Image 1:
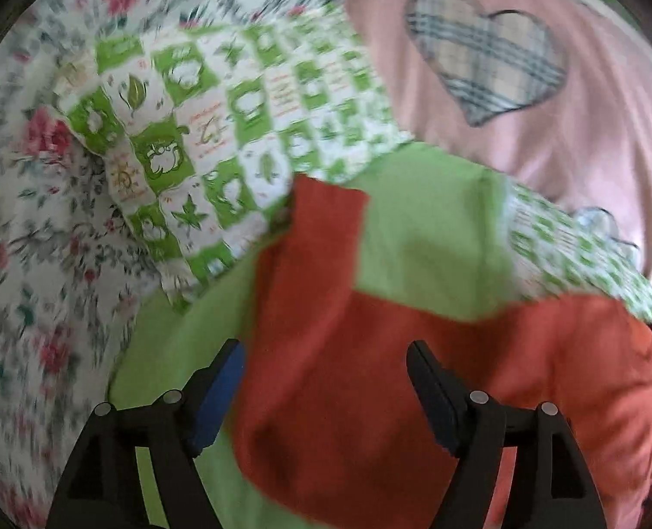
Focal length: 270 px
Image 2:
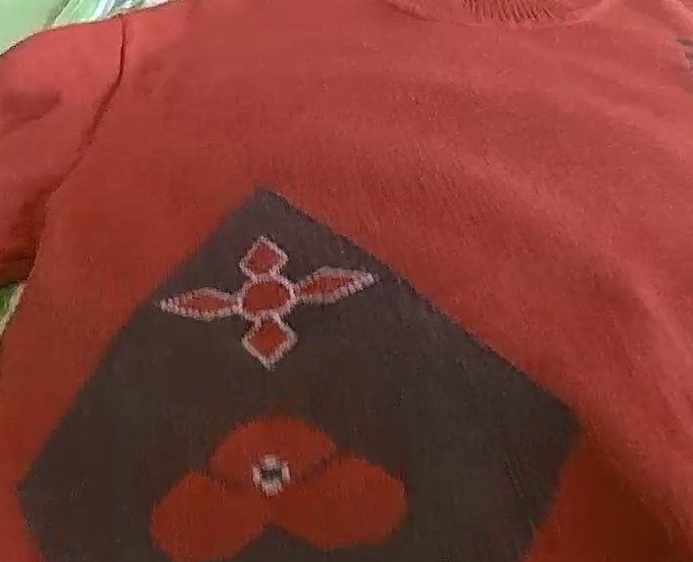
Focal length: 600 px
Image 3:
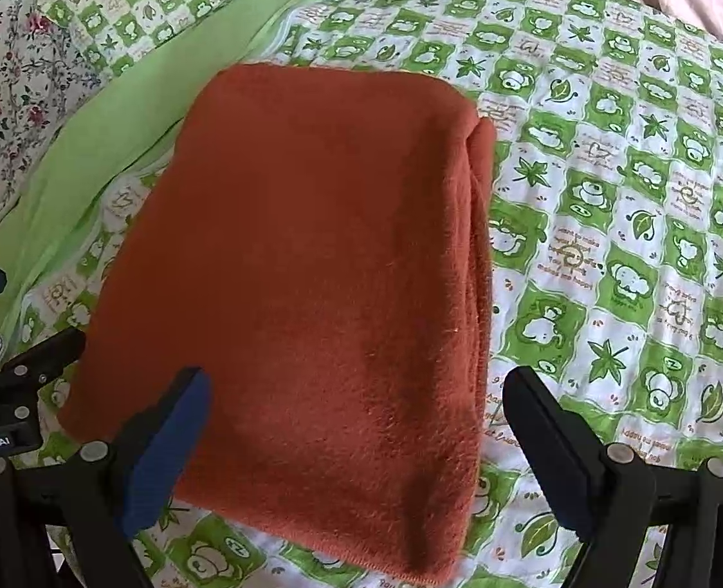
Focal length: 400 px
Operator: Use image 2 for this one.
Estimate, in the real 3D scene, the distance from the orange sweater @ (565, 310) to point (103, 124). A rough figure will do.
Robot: Approx. 243 mm.
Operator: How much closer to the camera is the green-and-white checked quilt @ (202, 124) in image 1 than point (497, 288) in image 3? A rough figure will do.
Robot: 55 mm.
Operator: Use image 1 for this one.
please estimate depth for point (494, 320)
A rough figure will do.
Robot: Approx. 177 mm.
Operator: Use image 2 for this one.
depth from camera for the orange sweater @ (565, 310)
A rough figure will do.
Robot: Approx. 197 mm.
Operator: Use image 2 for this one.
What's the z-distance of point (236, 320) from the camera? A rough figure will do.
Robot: Approx. 205 mm.
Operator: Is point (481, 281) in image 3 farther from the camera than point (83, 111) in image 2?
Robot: No.
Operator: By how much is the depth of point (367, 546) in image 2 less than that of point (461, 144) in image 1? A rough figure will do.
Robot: 162 mm.
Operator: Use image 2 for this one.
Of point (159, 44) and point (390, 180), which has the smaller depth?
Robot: Point (390, 180).
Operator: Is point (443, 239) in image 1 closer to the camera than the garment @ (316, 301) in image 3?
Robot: No.
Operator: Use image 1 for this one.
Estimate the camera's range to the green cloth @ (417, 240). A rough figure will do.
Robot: Approx. 252 mm.
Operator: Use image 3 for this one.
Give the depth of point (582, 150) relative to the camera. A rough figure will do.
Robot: Approx. 237 mm.
